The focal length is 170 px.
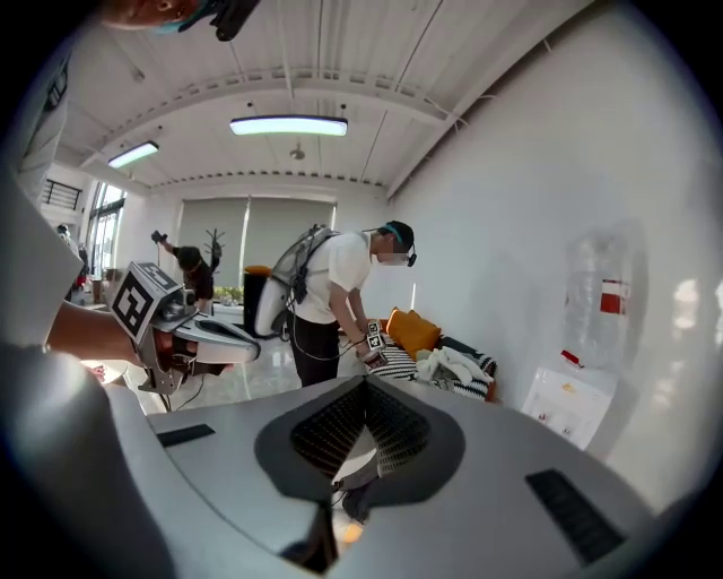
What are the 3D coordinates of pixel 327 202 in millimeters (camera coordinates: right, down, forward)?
(-723, -1626, 2996)

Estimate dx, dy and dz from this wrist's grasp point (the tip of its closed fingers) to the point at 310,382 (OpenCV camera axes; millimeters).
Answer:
(-340, 540, 862)

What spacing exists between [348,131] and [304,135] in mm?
567

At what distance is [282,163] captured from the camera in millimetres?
2240

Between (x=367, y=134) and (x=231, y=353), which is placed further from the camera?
(x=367, y=134)

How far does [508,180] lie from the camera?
826mm

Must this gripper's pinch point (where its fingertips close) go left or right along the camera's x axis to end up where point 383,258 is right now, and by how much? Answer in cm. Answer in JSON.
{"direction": "right", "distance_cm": 11.5}

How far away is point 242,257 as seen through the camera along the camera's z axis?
9.014 feet

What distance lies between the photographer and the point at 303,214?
2.92 meters

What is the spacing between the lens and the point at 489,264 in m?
1.04

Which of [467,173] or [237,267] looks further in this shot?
[237,267]

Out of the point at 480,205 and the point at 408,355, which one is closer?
the point at 480,205

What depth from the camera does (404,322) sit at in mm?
1780

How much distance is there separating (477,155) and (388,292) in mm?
2276

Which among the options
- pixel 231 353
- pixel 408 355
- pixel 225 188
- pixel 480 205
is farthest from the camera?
pixel 225 188

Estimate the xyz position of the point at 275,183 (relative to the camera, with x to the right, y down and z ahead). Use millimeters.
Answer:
(-1609, -1875, 2560)

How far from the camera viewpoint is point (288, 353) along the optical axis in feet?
7.05

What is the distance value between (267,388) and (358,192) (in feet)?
10.48

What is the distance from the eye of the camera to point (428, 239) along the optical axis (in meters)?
1.84

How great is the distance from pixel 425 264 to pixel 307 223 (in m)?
2.24

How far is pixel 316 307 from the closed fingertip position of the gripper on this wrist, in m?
0.81

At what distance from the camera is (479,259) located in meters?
1.13

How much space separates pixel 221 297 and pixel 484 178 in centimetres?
416.0

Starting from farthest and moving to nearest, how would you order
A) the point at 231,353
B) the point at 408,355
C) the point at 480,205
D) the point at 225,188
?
1. the point at 225,188
2. the point at 408,355
3. the point at 480,205
4. the point at 231,353

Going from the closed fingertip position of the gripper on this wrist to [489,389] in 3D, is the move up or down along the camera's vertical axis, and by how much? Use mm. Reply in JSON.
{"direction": "down", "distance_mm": 552}

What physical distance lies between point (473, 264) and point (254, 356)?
56.31 inches

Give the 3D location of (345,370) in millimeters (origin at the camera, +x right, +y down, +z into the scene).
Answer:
(-236, 961, 1886)
